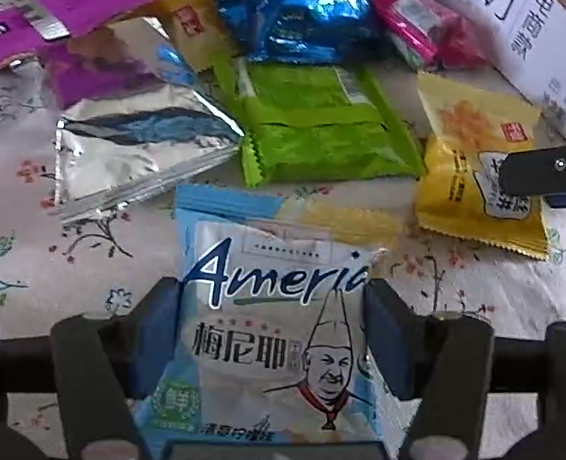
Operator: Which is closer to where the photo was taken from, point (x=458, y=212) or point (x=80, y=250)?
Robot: Point (x=80, y=250).
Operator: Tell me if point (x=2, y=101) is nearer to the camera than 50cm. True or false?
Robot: True.
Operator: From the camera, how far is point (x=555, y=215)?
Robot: 24.9cm.
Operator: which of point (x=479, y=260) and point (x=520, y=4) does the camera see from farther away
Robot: Point (x=520, y=4).
